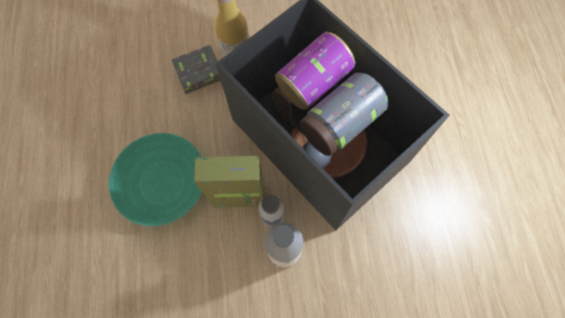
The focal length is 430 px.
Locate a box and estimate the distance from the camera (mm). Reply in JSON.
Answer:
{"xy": [196, 69], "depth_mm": 883}

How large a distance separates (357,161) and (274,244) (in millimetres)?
258

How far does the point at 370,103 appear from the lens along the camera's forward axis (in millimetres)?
647

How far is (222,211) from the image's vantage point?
0.82 m

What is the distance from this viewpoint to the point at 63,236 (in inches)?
31.76

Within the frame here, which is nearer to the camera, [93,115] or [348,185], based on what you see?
[348,185]

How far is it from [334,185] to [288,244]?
105 mm

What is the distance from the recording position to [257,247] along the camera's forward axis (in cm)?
79.6

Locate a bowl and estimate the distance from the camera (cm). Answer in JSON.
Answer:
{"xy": [154, 179], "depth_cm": 83.5}

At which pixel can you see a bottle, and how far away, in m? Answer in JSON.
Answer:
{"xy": [284, 244], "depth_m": 0.611}

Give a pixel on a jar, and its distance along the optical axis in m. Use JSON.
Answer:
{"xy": [344, 113], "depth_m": 0.635}

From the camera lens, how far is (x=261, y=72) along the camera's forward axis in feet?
2.61

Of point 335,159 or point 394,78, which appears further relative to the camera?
point 335,159

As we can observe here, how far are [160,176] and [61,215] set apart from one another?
0.650 ft

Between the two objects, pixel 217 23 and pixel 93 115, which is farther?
pixel 93 115

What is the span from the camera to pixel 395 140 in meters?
0.82

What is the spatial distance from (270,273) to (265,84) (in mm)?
356

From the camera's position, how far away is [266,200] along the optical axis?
2.364 ft

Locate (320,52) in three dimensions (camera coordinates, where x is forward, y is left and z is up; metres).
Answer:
(0.658, -0.058, 0.163)

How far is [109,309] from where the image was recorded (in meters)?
0.77

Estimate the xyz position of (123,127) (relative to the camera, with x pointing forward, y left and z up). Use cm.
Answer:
(87.5, 32.3, 6.5)
